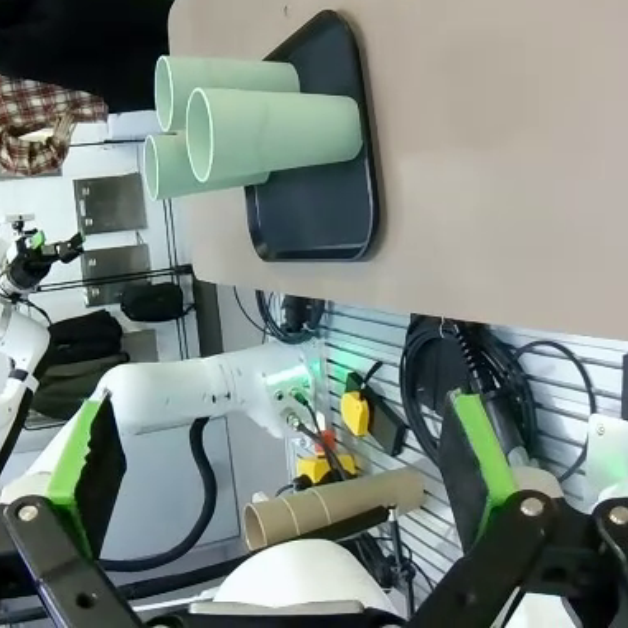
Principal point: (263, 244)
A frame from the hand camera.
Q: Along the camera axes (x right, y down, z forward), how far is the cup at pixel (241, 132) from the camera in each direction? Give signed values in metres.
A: (-0.018, -0.103, 0.513)
